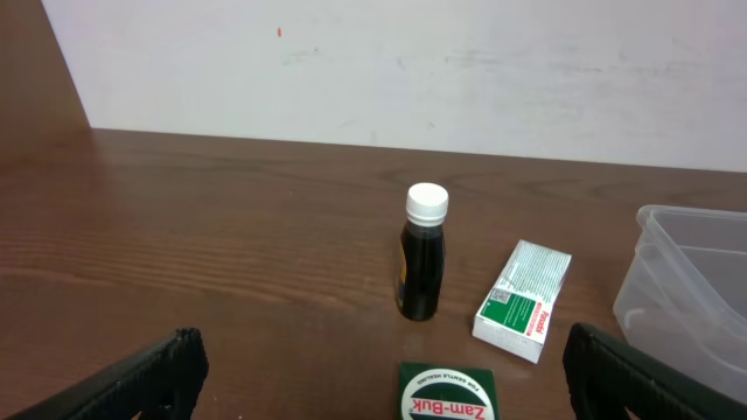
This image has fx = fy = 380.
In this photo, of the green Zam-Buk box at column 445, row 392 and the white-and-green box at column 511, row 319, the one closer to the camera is the green Zam-Buk box.
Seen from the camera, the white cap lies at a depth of 27 centimeters.
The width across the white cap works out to 3 centimeters.
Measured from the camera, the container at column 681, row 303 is 26 centimeters away.
